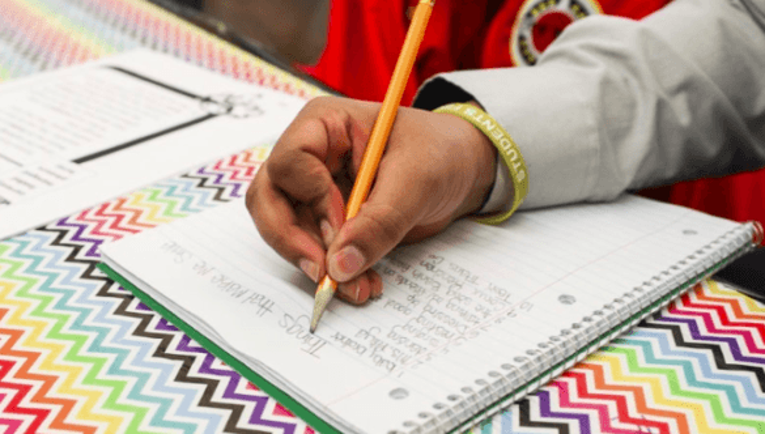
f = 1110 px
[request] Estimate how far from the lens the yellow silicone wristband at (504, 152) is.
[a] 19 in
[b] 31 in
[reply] [a]
